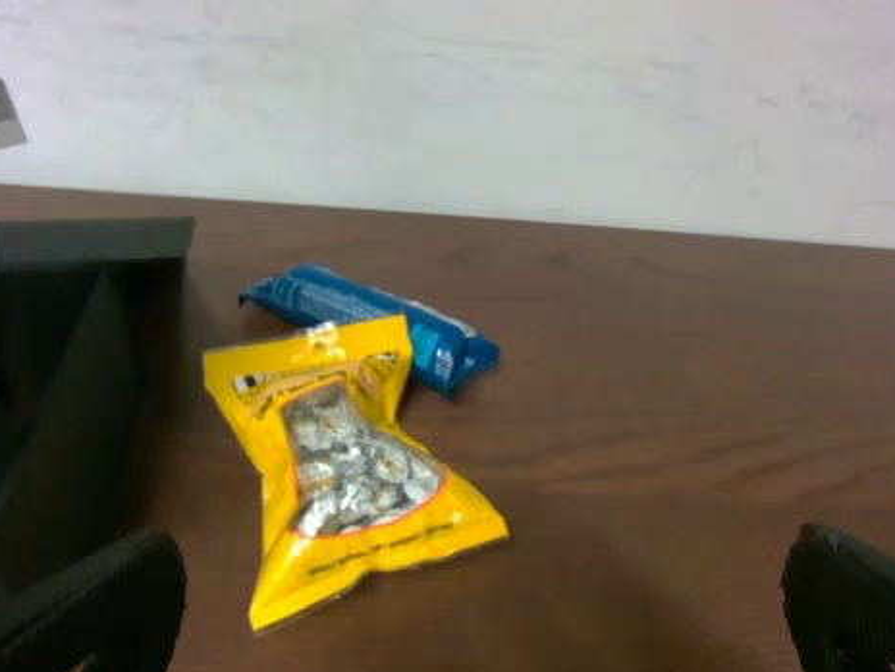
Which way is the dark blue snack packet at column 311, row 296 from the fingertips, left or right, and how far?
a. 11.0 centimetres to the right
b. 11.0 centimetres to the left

b

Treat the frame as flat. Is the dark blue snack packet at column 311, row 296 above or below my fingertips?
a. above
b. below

a

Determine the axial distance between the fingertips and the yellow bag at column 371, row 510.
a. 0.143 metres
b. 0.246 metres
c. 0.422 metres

a

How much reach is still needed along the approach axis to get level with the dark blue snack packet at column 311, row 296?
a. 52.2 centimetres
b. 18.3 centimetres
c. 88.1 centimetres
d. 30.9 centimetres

d

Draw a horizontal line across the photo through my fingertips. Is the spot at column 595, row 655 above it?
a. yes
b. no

b

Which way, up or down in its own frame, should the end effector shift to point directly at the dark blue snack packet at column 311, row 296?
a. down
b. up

a

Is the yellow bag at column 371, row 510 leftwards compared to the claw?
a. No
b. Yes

b

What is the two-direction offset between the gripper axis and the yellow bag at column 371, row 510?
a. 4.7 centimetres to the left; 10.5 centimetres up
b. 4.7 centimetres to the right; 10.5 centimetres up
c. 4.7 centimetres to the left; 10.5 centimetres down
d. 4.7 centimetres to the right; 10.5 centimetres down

c

